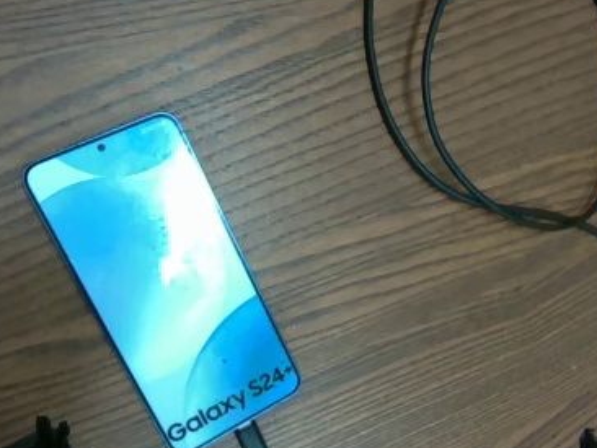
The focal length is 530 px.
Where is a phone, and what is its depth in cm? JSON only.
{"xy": [126, 204], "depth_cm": 25.0}
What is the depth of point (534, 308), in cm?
34.6
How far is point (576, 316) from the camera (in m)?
0.359
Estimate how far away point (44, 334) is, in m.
0.248
